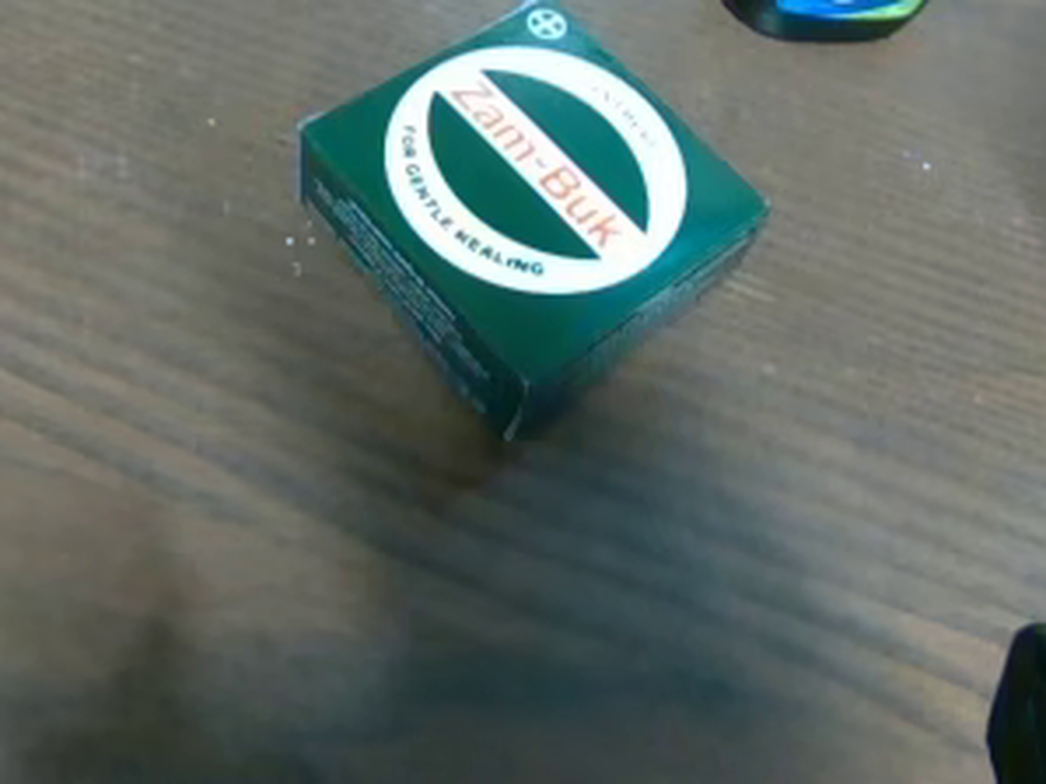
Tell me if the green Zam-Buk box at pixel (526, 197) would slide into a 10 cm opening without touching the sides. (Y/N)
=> Y.
